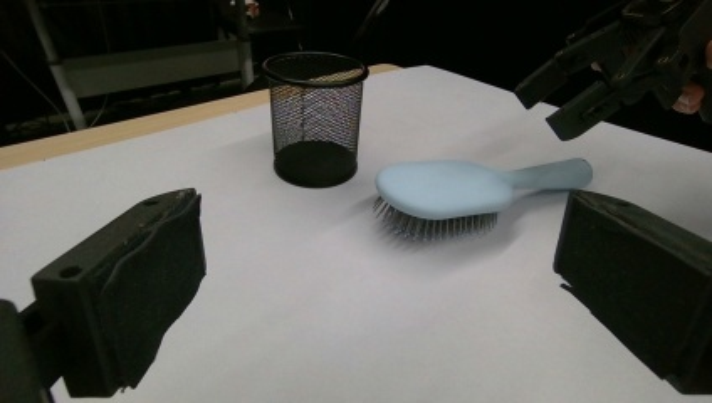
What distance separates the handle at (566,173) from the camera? Around 360 mm.
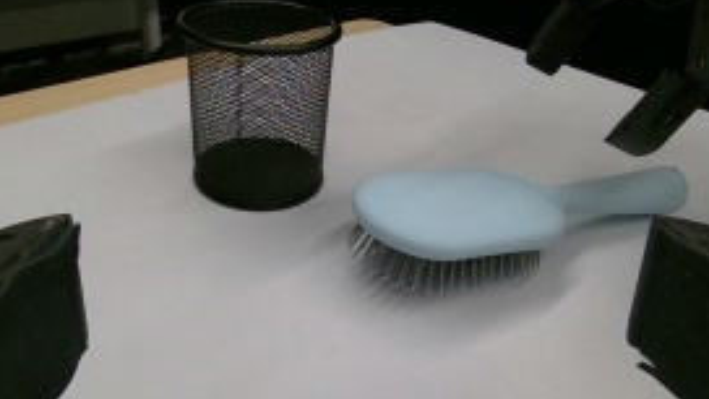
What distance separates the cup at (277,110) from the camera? Around 303 mm.
